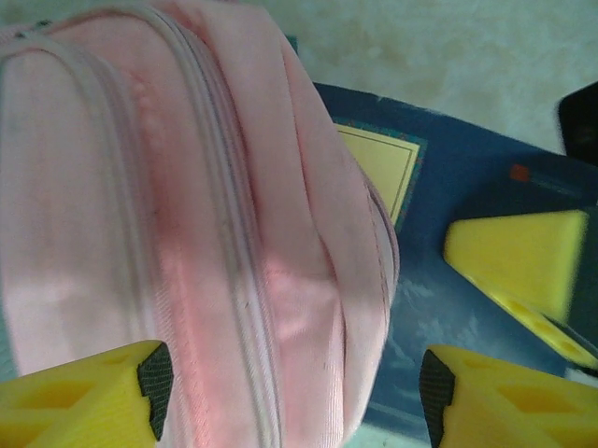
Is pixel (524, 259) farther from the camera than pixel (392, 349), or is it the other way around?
Pixel (392, 349).
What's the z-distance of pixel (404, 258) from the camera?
13.4 centimetres.
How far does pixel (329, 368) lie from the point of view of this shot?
12.5 centimetres.
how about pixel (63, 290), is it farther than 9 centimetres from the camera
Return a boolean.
True
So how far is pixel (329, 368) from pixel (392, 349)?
2.9 centimetres.
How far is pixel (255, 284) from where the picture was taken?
12.6 centimetres.
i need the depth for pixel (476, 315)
13.5 centimetres.
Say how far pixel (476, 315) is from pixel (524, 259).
2.9 centimetres.
